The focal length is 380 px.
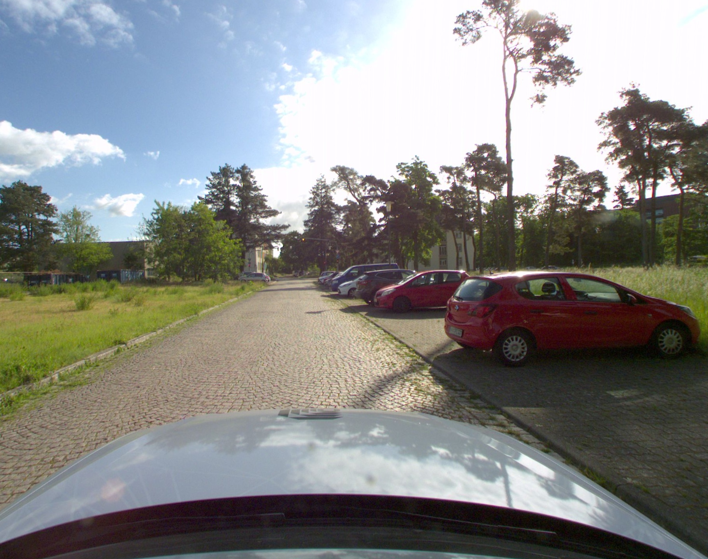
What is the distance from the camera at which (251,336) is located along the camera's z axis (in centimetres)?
885

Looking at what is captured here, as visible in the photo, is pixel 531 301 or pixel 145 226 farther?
pixel 145 226

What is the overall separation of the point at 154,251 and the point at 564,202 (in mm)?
72516

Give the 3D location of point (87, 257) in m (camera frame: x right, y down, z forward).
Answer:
(-50.60, -4.06, 65.43)

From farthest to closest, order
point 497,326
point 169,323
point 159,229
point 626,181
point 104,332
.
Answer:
point 626,181, point 159,229, point 169,323, point 104,332, point 497,326

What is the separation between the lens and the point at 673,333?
687 cm

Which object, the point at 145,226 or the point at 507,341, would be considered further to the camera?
the point at 145,226

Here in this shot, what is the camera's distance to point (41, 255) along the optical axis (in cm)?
5965

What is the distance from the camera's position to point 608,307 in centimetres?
670

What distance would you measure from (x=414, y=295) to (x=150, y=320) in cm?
896

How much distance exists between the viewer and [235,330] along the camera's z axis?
32.3 feet

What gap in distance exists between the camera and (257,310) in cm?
1485

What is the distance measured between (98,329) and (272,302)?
10842 mm

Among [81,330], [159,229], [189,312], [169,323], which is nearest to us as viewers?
[81,330]

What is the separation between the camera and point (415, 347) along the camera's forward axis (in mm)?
7971

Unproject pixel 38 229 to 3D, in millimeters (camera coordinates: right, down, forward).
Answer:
(-57414, -8860, 61384)

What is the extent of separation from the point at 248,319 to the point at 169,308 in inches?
190

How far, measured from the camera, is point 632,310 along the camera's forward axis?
265 inches

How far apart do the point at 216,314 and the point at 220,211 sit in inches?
2139

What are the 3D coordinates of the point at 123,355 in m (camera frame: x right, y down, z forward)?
(-4.78, 1.56, 7.28)

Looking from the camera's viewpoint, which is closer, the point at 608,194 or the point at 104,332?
the point at 104,332

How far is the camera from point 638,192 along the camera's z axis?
4983 centimetres

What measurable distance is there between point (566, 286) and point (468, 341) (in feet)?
5.94
